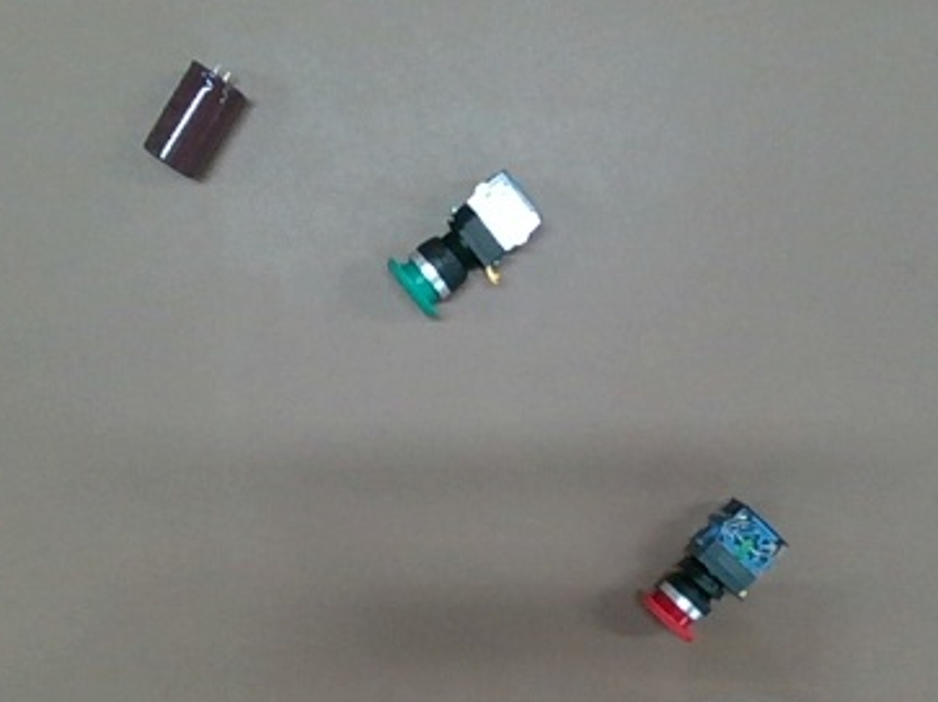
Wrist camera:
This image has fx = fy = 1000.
Sanity check: how long is the dark capacitor located at (205, 107) really? Give it in cm. No need to be exact. Just the number.
5
